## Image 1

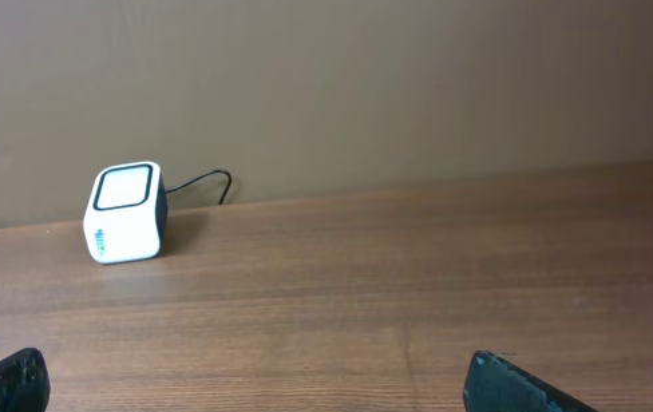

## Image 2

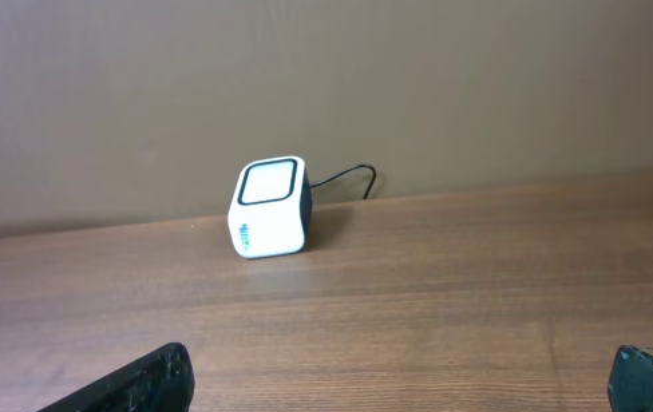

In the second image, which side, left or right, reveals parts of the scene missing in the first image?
Left
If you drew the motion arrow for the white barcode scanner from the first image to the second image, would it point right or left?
Right
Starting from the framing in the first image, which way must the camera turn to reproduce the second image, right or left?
Left
